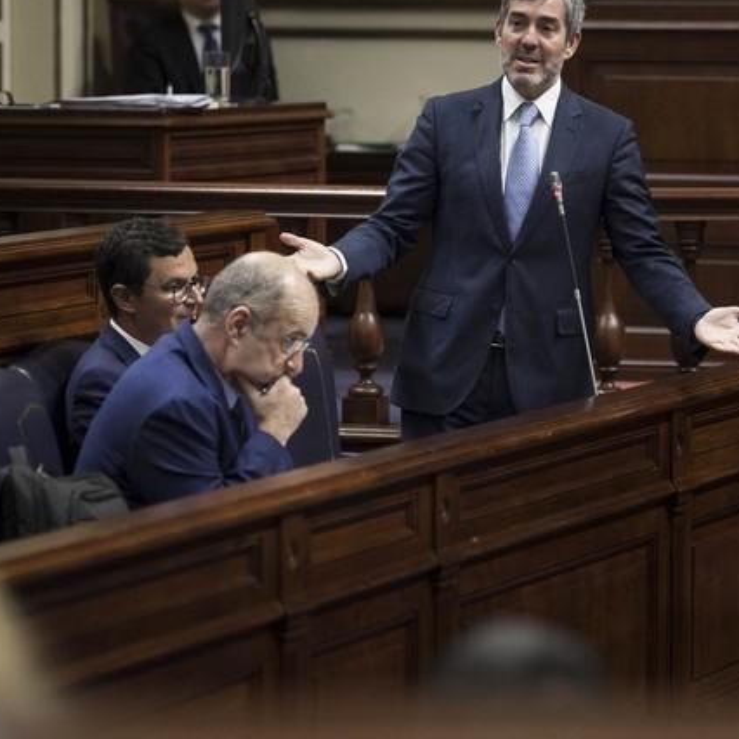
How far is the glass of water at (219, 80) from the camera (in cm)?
1584.4
